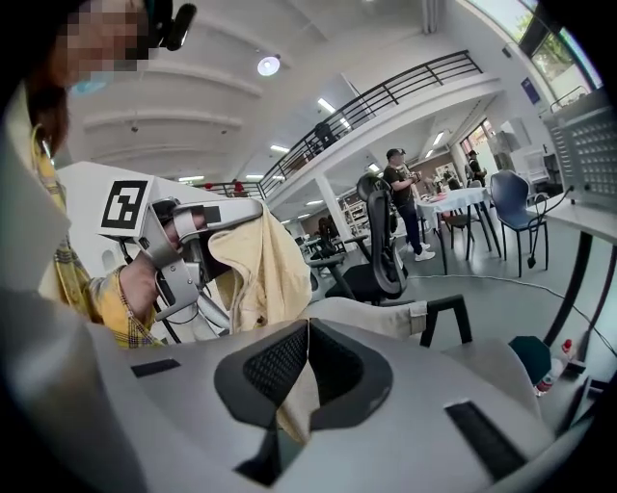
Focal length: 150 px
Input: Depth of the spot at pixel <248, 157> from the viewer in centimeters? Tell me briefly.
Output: The camera is 453 centimeters from the spot at pixel <248, 157>.
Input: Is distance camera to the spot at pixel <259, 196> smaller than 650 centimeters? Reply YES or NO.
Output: YES
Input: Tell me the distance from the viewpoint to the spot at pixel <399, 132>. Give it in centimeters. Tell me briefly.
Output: 245 centimeters.
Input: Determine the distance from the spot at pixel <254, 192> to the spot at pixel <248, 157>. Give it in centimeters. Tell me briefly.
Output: Around 132 centimeters, point to point.
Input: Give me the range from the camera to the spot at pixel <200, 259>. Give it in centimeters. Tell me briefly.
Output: I'd estimate 15 centimeters.
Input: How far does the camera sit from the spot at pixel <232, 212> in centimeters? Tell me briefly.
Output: Roughly 15 centimeters.
